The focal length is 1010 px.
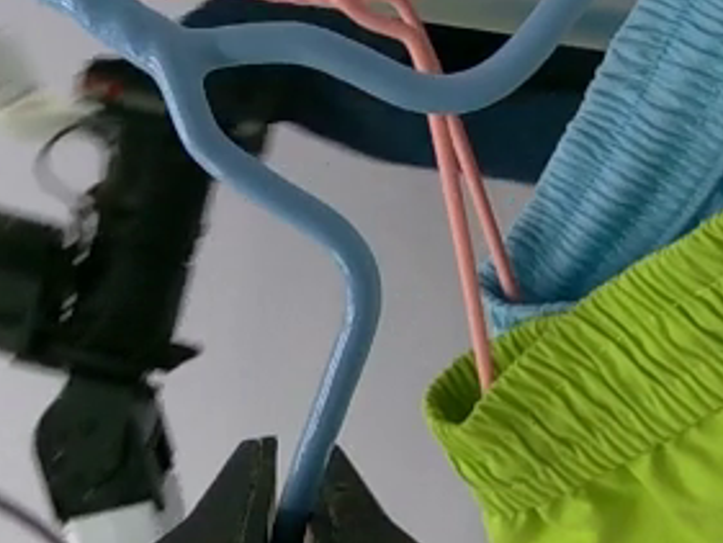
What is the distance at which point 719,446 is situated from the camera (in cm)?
26.9

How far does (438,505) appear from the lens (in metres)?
0.90

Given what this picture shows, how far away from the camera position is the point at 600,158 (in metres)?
0.29

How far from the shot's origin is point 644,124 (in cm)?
28.5

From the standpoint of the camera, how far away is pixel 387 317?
2.894 ft

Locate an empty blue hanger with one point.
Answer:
(358,310)

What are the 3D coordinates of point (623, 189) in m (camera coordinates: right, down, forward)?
(0.076, -0.025, 0.294)

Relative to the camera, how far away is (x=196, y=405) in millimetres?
867

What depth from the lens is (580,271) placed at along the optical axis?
1.012ft

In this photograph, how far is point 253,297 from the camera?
867mm
